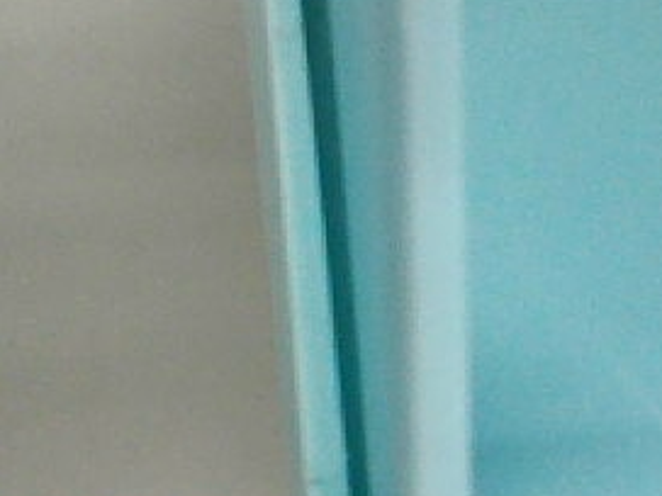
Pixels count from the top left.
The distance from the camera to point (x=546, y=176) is 7.9 inches.
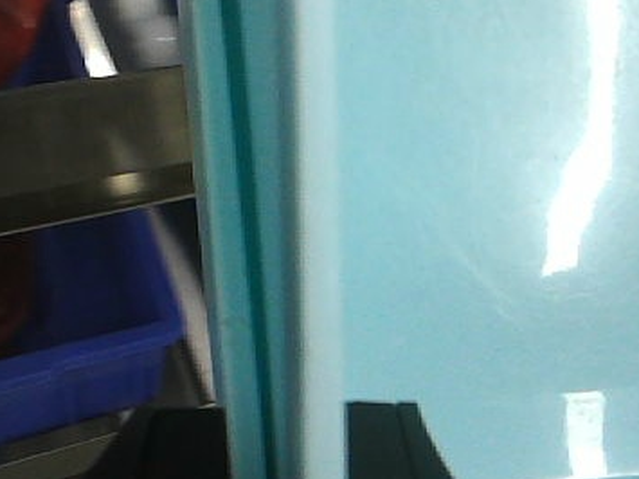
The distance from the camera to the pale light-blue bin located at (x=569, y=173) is 7.1 inches.
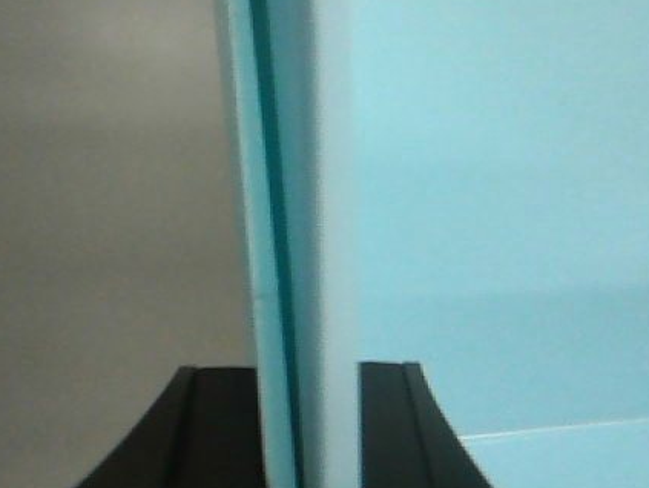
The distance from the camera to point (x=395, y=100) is 7.2 inches.
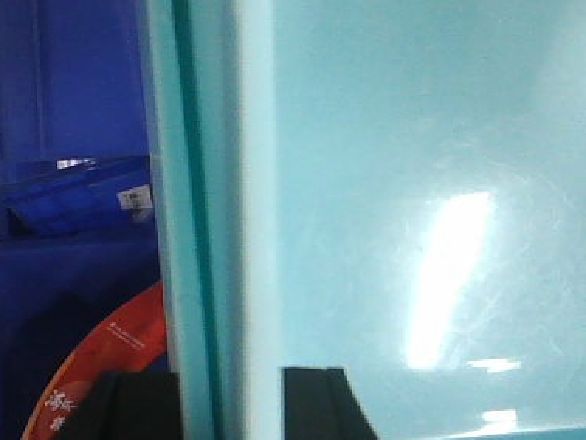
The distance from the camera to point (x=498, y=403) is 8.7 inches.
